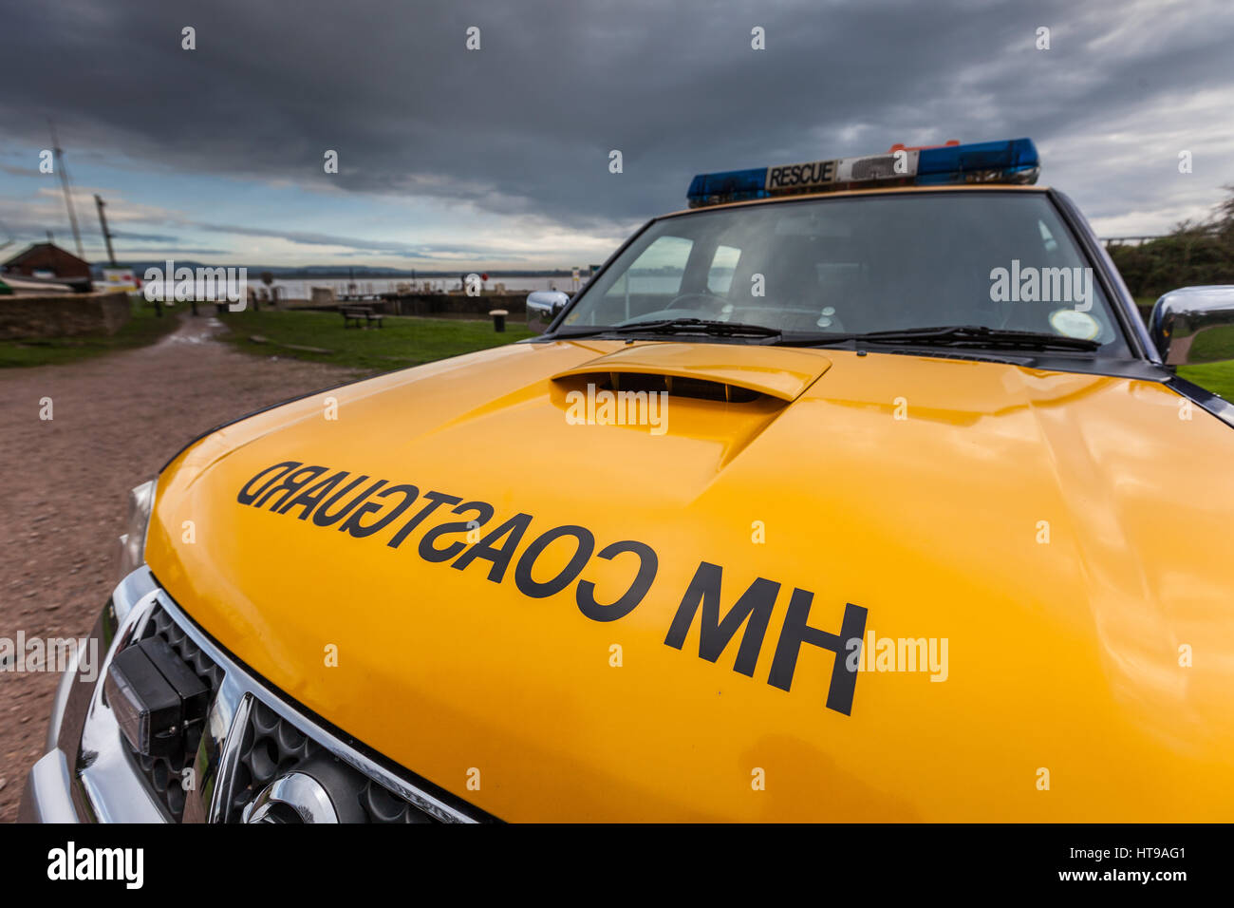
- From the camera, how far is the windshield wiper at (951, 337)? Report lengths in m.
- 1.59 meters
- how far between the roof light bar at (876, 171) and the windshield at (859, 271)
Report lengths in m.
- 0.71 meters
- Checking: how far is the windshield from my camera right now? Report lengths in m.
- 1.87 meters
